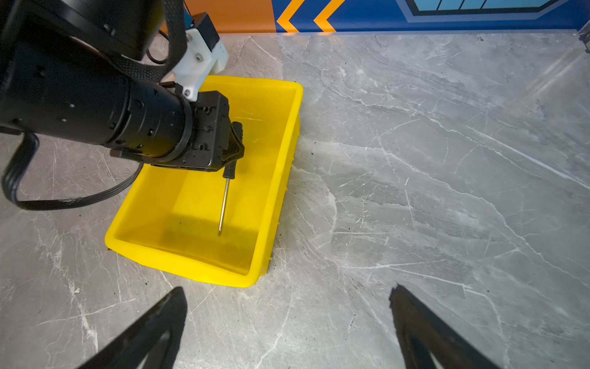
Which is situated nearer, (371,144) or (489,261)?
(489,261)

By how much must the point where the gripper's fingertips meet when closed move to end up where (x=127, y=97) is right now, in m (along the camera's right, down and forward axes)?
(-0.104, -0.100, 0.041)

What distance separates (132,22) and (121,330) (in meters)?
0.322

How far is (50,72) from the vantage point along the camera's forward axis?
0.332ft

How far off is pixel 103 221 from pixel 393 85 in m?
0.517

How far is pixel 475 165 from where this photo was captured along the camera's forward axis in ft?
0.927

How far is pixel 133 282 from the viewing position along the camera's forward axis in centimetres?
27.9

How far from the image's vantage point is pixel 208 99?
188mm

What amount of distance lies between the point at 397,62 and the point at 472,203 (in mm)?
255

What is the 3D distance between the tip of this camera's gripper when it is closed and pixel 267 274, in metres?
0.181

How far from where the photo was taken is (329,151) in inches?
12.63

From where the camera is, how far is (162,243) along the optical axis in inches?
11.35

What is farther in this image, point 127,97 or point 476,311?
point 476,311

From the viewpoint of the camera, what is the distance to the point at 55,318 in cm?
27.4

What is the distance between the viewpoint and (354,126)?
333 millimetres

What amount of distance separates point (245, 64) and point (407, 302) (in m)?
0.454

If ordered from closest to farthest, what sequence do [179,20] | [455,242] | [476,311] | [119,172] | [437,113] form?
[179,20] < [476,311] < [455,242] < [437,113] < [119,172]

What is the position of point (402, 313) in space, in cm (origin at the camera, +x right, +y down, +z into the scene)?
(4.7, 5.3, 8.6)

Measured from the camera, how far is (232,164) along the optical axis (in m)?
0.277

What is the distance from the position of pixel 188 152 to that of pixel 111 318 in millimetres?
245

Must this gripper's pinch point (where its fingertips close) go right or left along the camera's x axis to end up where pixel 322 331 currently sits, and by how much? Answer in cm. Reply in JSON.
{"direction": "right", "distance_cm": 3.9}

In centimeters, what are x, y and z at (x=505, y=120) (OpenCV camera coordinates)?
(31.9, -7.9, 30.3)

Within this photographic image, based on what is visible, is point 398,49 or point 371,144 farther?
point 398,49

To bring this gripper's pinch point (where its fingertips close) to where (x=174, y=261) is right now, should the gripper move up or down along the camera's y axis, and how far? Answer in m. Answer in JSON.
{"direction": "down", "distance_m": 0.027}

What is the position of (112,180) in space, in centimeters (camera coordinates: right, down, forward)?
(-29.8, 0.4, 35.1)

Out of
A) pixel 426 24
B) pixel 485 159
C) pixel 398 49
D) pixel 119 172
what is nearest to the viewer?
pixel 485 159

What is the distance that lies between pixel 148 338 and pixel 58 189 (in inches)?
17.93
